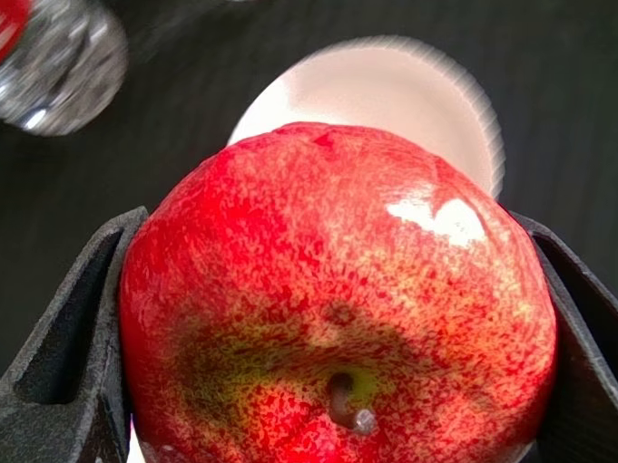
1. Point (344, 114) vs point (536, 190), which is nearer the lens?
point (536, 190)
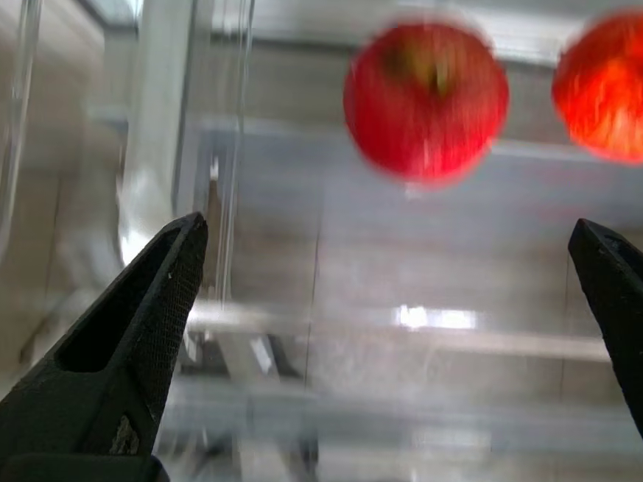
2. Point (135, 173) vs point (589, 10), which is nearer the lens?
point (135, 173)
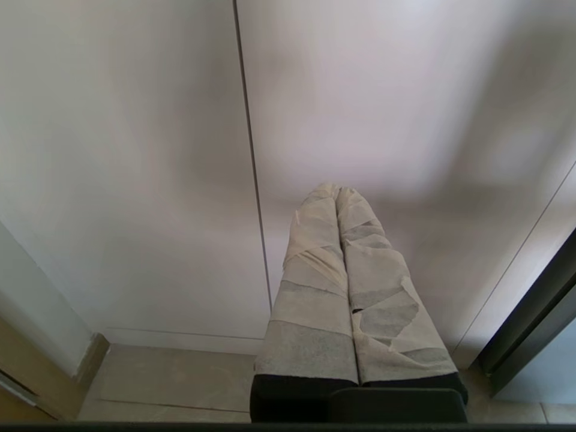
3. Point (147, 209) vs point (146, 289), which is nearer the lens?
point (147, 209)
